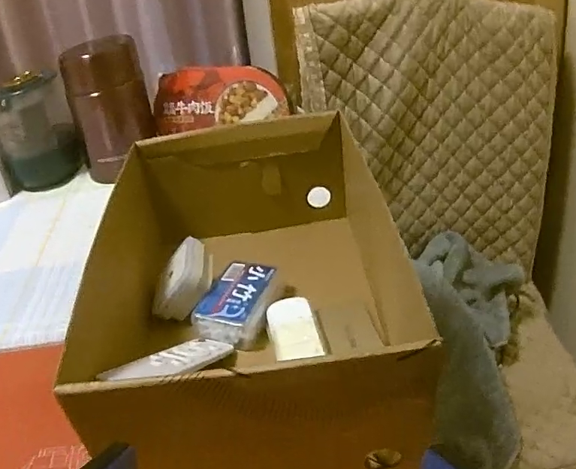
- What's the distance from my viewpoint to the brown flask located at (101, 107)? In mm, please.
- That's 722 mm.
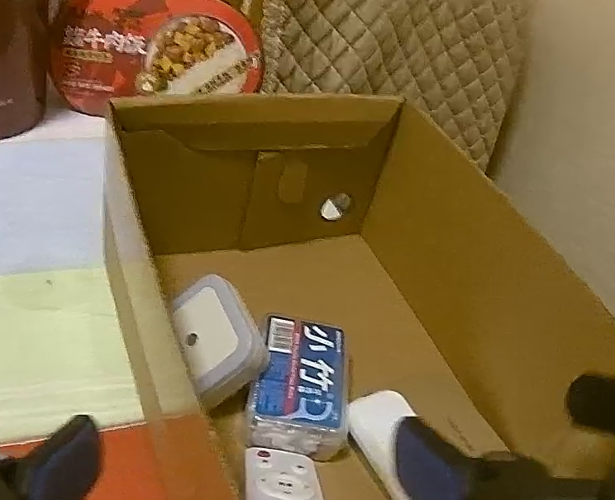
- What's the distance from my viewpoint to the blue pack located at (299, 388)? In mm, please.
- That's 337 mm.
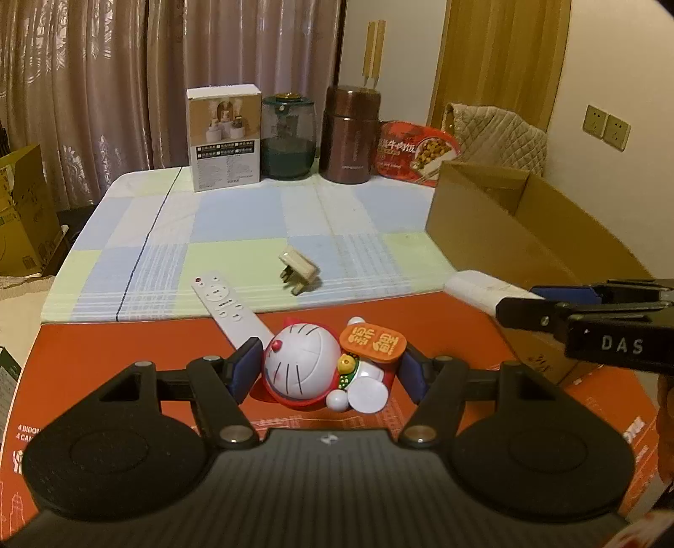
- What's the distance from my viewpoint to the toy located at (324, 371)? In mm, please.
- That's 128 mm.
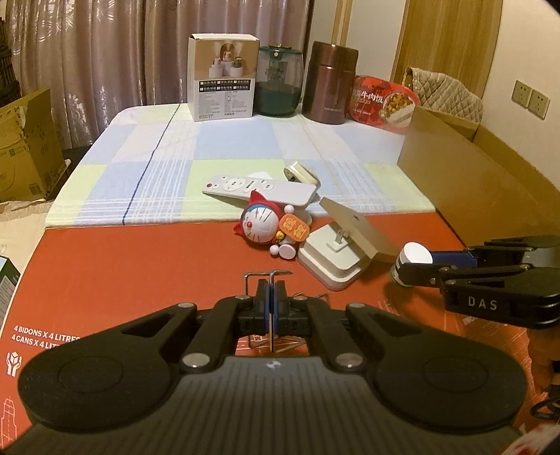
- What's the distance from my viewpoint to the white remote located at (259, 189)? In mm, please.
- That's 296 mm.
